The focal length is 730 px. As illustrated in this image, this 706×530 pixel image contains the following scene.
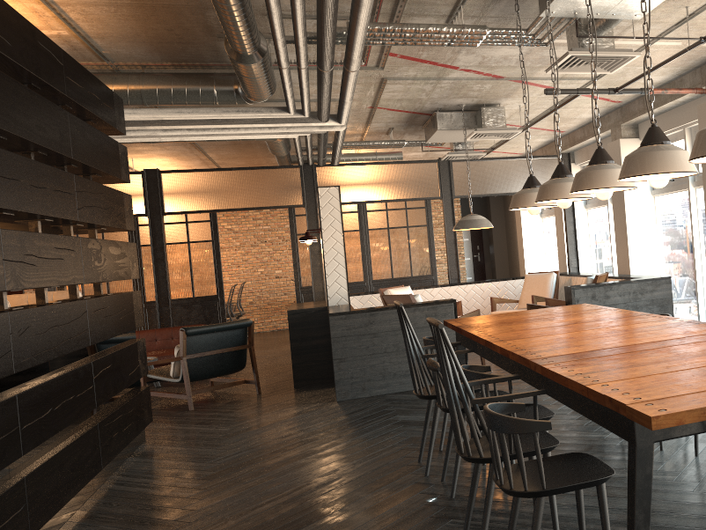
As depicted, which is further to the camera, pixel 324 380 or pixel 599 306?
pixel 324 380

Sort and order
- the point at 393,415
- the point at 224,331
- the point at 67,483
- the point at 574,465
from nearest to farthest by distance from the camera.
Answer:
the point at 574,465
the point at 67,483
the point at 393,415
the point at 224,331

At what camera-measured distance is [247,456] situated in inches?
222

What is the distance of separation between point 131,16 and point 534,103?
4957mm

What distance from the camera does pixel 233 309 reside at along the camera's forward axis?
16154 millimetres

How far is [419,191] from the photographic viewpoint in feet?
37.7

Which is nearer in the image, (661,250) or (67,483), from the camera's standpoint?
(67,483)

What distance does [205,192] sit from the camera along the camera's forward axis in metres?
11.4

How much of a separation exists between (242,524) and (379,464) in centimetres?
98

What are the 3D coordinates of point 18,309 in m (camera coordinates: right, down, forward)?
(-1.55, 0.21, 4.34)

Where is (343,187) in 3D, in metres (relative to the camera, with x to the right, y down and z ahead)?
(-0.12, -1.14, 11.45)

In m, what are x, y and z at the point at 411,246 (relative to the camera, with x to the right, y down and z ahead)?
(0.94, -0.31, 12.55)

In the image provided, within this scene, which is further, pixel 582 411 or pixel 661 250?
pixel 661 250

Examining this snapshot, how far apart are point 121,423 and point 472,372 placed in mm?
3186

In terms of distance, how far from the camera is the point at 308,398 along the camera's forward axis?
765 cm

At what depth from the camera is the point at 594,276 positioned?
7.91 m

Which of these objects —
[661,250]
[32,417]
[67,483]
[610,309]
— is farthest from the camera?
[661,250]

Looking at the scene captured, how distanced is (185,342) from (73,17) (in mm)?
3217

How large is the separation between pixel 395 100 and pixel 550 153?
508cm

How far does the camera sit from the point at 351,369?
7.25 metres

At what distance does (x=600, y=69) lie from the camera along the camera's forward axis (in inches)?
228

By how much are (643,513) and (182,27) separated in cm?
506

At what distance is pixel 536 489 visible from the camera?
8.08 feet
